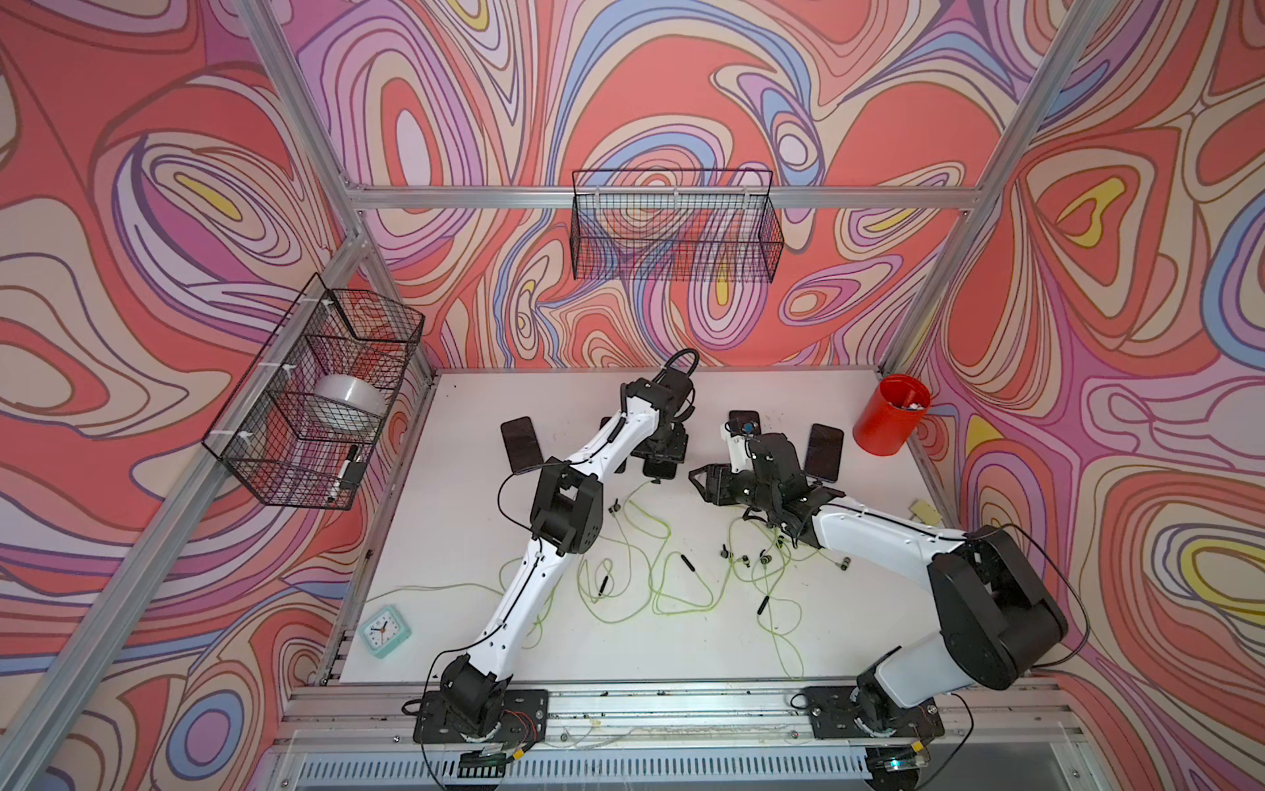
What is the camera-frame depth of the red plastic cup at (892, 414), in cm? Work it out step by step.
Edge pixels: (870, 451), (914, 376)
Real size ≈ 18.5 cm
Size in pixels = √((914 − 870)² + (451 − 376)²) = 87 px
Focal length ≈ 480 px
Depth = focal length × real size / size in pixels = 480 × 18.5 / 87 = 102.1 cm
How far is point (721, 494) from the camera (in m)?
0.797
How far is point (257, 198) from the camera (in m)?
0.713
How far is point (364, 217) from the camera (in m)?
0.936
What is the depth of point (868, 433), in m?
1.065
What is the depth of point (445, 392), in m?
1.189
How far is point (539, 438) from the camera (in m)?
1.093
